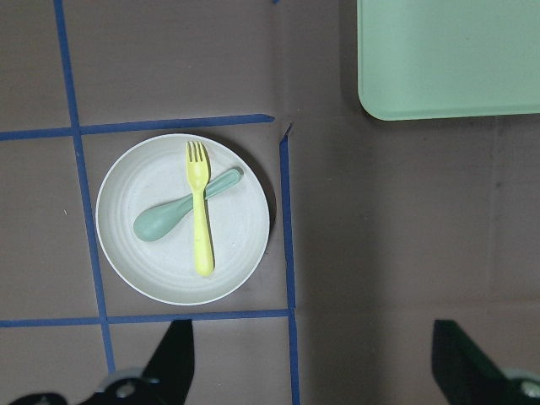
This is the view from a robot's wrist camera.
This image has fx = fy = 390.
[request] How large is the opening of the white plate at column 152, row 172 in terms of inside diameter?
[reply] Approx. 8 inches.
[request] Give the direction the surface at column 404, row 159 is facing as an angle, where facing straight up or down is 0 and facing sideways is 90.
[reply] Approx. 0 degrees.
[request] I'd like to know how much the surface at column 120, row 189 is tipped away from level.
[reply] Approx. 29 degrees.
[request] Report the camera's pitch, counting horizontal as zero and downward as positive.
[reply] Approx. 80 degrees.
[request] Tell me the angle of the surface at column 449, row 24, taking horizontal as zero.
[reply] Approx. 2 degrees.
